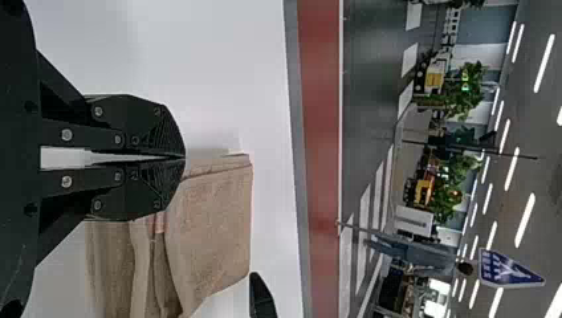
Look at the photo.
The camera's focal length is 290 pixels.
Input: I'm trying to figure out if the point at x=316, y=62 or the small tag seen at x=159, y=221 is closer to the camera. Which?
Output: The small tag seen at x=159, y=221
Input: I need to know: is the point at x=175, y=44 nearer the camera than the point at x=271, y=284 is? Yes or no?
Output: Yes
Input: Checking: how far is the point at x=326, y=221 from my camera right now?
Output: 11.2 feet
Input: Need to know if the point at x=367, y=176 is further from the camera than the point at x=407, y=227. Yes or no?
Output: No
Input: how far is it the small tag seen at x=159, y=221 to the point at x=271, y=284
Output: 1.2 feet
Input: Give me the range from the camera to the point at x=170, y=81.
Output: 1.0 feet
